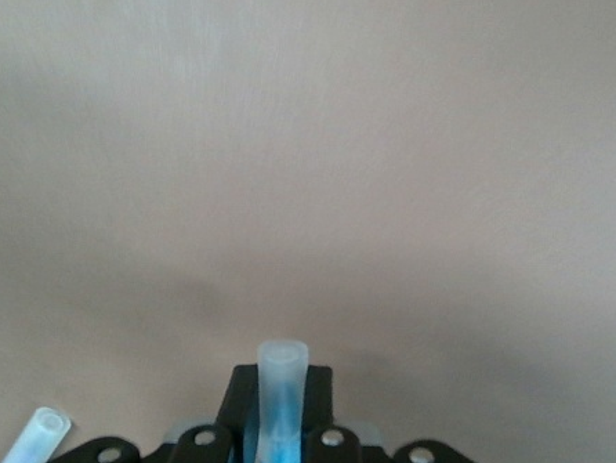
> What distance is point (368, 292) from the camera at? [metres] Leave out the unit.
0.22
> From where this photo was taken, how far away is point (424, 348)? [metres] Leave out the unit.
0.22
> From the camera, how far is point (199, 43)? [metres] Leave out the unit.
0.21
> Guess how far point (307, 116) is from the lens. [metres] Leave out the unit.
0.21
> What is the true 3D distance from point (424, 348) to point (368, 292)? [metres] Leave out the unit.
0.03
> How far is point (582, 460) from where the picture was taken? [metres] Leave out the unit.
0.22
